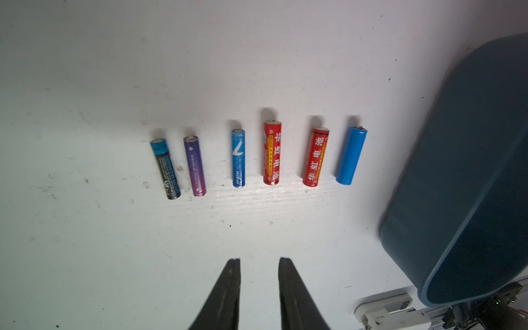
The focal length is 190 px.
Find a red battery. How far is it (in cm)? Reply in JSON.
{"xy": [319, 132], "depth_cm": 14.4}
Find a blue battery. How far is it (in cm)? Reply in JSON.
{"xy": [356, 136], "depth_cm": 15.3}
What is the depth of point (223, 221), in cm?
16.8
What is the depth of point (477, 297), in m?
0.20
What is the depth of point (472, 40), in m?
0.16
